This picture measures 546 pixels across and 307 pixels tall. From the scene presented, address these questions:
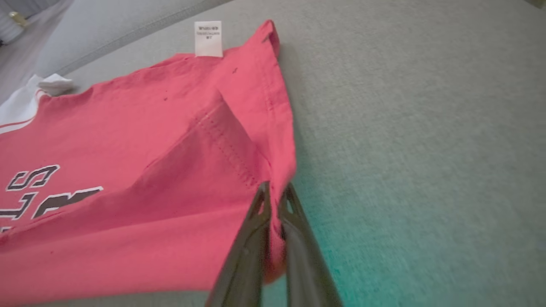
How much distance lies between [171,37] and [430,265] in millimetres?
356

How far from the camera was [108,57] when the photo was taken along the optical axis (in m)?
0.299

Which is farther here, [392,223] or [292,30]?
[292,30]

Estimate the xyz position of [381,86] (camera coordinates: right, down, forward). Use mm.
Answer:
(83, -66, 161)

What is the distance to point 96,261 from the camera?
0.407ft

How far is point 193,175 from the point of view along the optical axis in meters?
0.121

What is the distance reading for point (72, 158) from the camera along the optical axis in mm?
189

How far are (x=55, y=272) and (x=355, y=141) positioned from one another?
211 millimetres

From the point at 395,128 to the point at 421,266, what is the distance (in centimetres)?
8.8

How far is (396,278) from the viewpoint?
0.112 m

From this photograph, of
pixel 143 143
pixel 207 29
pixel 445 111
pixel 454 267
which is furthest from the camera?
pixel 207 29

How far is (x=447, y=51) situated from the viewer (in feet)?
0.546

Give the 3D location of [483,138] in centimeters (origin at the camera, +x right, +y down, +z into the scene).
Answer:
(13.6, -2.1, 13.1)

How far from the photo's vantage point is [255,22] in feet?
0.792

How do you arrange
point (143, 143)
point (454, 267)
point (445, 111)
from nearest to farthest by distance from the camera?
1. point (454, 267)
2. point (445, 111)
3. point (143, 143)

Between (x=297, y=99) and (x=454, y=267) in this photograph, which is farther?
(x=297, y=99)

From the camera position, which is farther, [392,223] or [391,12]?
[391,12]

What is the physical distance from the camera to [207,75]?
0.653 feet

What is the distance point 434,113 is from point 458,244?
0.088m

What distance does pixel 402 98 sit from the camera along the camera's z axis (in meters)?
0.153

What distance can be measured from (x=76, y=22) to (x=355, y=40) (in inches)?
26.72

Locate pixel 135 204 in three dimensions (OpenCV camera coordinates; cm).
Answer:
(-8.5, 2.1, 12.9)

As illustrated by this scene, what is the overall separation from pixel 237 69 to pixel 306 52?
6.6 centimetres
